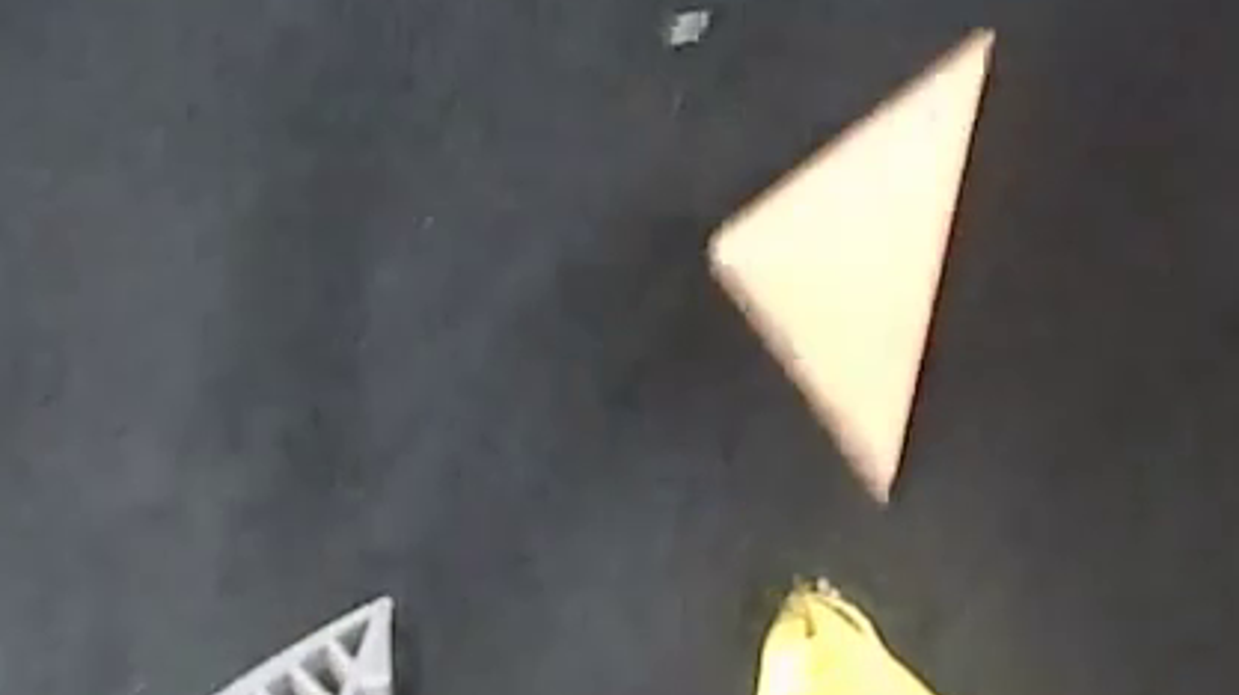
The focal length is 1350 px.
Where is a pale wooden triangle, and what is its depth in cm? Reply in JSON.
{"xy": [866, 259], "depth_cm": 14.8}
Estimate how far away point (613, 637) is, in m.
0.163
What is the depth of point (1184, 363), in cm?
15.1
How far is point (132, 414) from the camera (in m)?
0.159
